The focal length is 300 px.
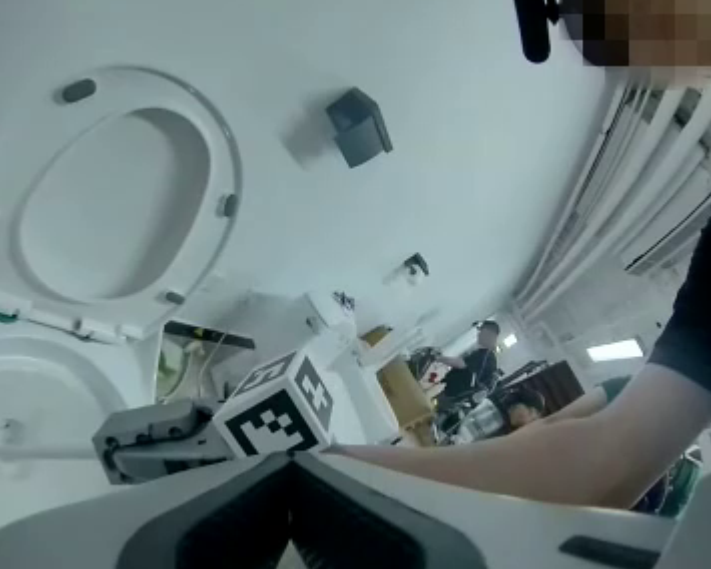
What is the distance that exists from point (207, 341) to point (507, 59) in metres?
1.713

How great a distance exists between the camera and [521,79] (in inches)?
41.98

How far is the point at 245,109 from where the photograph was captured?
0.626 m

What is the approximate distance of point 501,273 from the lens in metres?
3.369

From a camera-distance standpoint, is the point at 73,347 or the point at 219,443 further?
the point at 73,347

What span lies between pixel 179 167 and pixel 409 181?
0.998 metres

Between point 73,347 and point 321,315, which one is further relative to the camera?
point 321,315

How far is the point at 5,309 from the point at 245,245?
0.775 m

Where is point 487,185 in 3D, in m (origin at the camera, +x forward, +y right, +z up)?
(1.607, 0.723, 0.530)

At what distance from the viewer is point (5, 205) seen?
0.202 metres

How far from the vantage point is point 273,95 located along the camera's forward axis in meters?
0.641

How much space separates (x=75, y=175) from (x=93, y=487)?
498 mm

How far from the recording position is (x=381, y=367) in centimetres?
232.9

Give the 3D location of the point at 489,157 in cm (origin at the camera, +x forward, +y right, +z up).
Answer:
(140.3, 65.6, 60.2)

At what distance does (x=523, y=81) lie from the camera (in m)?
1.084

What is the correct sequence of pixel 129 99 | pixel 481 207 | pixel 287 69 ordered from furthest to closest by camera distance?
pixel 481 207 → pixel 287 69 → pixel 129 99

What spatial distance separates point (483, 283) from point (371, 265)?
210.7 centimetres

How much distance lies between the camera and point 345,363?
6.298 feet

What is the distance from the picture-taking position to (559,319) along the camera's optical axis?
422.6cm

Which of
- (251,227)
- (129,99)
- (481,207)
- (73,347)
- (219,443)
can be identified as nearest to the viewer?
(219,443)

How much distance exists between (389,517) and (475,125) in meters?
1.380

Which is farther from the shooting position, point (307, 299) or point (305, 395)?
point (307, 299)

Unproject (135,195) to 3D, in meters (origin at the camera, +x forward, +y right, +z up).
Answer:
(0.353, -0.309, 0.136)
